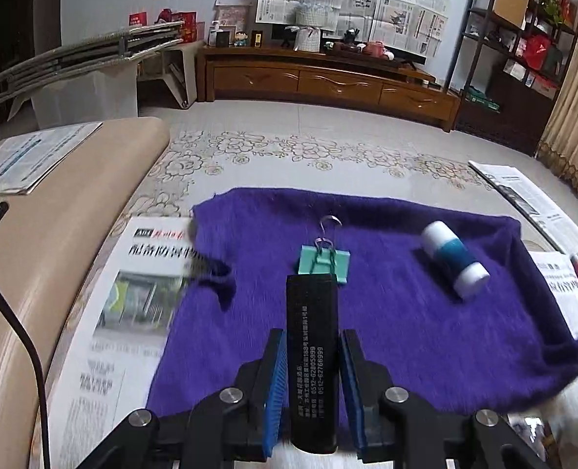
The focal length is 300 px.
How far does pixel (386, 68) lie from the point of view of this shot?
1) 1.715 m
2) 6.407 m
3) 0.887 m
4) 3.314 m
1
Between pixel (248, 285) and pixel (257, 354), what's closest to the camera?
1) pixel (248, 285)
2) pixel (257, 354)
2
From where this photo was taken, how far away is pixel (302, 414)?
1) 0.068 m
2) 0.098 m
2
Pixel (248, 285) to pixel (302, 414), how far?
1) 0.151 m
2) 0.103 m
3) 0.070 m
1
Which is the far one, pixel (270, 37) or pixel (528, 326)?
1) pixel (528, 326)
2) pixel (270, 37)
2
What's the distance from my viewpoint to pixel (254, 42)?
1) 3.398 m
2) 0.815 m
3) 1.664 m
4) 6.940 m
3
